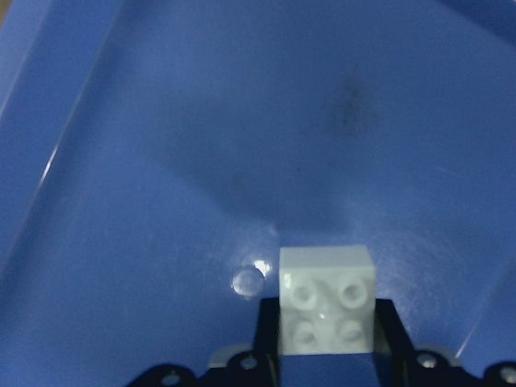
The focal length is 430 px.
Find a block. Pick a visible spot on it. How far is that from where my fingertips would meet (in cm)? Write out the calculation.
Where the fingertips would meet: at (330, 320), depth ≈ 16.0 cm
Block: at (326, 283), depth ≈ 14.2 cm
Ahead = object depth - fingertip depth = 14.2 - 16.0 = -1.8 cm
Right of the fingertips ≈ -0.3 cm
Down from the fingertips ≈ -1.9 cm
Straight-line distance = √(ahead² + right² + down²) = √((-1.8)² + (-0.3)² + (-1.9)²) = 2.6 cm
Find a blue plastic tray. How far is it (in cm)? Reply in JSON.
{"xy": [216, 106], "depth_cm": 19.3}
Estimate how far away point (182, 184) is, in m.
0.197
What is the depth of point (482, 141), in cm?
19.0
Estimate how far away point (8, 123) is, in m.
0.164
